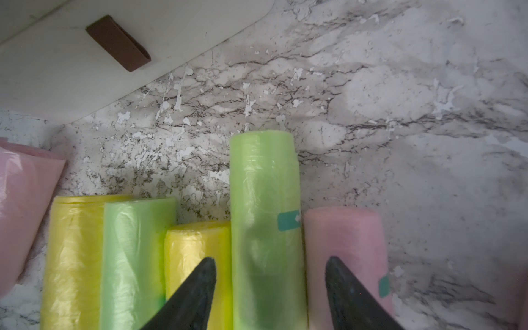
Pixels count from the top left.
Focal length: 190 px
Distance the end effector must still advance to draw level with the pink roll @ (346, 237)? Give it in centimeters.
1.6 centimeters
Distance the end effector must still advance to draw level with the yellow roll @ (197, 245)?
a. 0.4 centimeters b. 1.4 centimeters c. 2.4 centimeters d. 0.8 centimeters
c
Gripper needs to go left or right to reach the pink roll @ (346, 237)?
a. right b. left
a
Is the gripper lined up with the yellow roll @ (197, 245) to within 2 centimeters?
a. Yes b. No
b
